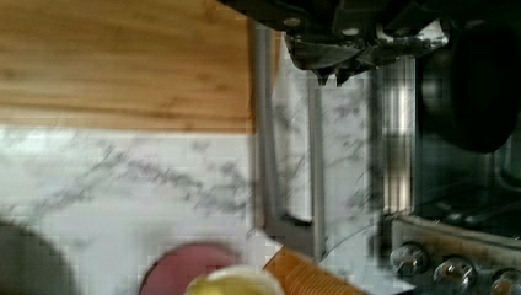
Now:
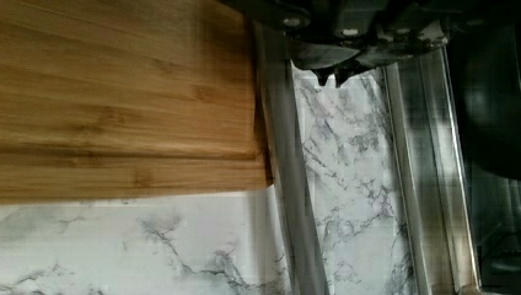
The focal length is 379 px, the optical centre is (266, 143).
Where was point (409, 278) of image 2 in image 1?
[370, 200]
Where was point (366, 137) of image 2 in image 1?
[348, 108]
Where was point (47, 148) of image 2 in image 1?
[156, 111]
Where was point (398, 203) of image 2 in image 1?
[371, 152]
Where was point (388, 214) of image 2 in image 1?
[360, 157]
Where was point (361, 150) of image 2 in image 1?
[342, 116]
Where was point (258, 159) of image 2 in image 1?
[252, 119]
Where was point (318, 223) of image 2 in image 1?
[296, 155]
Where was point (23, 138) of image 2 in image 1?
[148, 107]
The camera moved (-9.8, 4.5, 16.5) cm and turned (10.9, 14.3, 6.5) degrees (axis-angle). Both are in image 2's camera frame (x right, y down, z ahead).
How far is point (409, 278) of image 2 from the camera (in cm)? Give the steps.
Match in image 1: (370, 200)
Lens distortion: small
Corrected for the turn = (370, 200) rotated by (-10.9, -14.3, -6.5) degrees = (285, 266)
Disparity in x = 285 - 409 = -124 px
Pixels from centre = 285 - 266 = 19 px
Depth = (focal length · move right - pixels from centre · move ahead) / disparity = (379 · (-9.8) - 19 · 16.5) / (-124) = (-3714.2 - 313.5) / (-124) = -4027.7 / (-124) = 32.5 cm
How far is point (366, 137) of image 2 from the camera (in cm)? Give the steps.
Match in image 1: (348, 108)
Lens distortion: small
Corrected for the turn = (348, 108) rotated by (-10.9, -14.3, -6.5) degrees = (252, 177)
Disparity in x = 252 - 366 = -114 px
Pixels from centre = 252 - 266 = -14 px
Depth = (focal length · move right - pixels from centre · move ahead) / disparity = (379 · (-9.8) - (-14) · 16.5) / (-114) = (-3714.2 - (-231)) / (-114) = -3483.2 / (-114) = 30.6 cm
